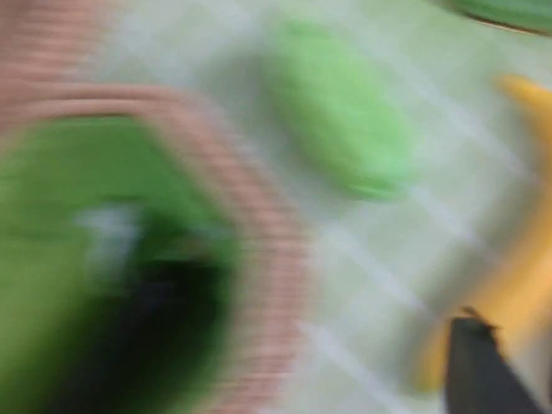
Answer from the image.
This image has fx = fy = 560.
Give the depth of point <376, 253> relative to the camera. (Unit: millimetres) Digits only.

316

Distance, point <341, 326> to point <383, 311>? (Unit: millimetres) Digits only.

25

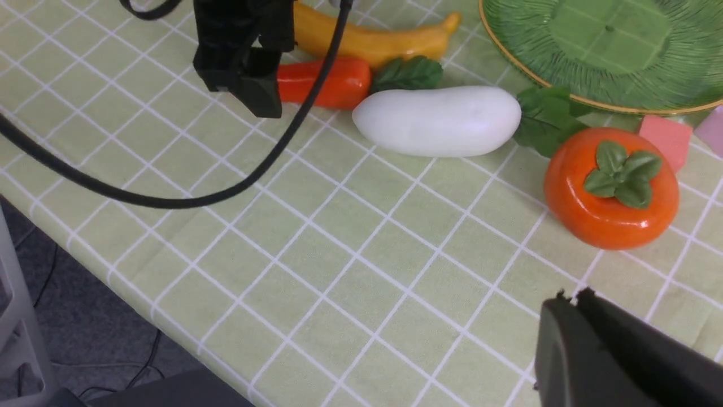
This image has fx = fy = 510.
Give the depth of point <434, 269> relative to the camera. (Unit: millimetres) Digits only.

381

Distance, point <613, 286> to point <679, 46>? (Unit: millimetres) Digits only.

243

